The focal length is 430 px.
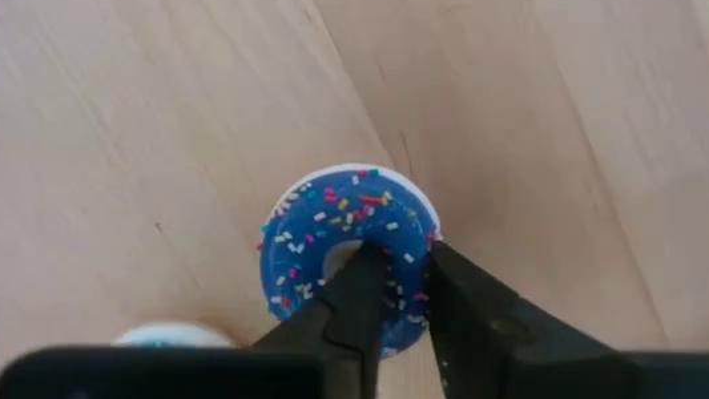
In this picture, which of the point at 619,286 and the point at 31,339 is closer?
the point at 619,286

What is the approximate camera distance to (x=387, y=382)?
0.126 m

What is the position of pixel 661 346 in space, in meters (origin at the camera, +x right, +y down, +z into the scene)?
(0.085, 0.041, 0.116)

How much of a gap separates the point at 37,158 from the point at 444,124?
0.114 metres

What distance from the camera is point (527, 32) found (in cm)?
10.4

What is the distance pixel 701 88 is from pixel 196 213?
5.30 inches

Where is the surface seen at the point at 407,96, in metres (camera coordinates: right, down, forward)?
(0.014, -0.026, 0.110)

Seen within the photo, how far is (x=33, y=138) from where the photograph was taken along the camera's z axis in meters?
0.122

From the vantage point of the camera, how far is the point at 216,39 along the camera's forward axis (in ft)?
0.366

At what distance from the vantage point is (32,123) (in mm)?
121

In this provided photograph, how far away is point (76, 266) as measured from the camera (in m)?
0.128

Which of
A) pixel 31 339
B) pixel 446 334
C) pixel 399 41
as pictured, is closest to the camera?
pixel 446 334

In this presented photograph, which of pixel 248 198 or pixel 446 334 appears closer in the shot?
pixel 446 334

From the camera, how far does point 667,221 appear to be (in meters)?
0.109

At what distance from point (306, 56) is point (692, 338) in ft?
0.423

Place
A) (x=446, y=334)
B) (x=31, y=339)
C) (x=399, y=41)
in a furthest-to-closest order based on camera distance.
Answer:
1. (x=31, y=339)
2. (x=399, y=41)
3. (x=446, y=334)

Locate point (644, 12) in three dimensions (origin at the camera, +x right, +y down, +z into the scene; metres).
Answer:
(0.070, -0.045, 0.101)

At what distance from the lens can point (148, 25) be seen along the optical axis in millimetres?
113

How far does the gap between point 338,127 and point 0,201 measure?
0.103 meters

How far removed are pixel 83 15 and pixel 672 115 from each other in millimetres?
154

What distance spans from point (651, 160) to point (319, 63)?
3.47 inches

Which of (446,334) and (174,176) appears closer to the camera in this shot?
(446,334)

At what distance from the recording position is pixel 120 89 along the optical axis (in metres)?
0.117
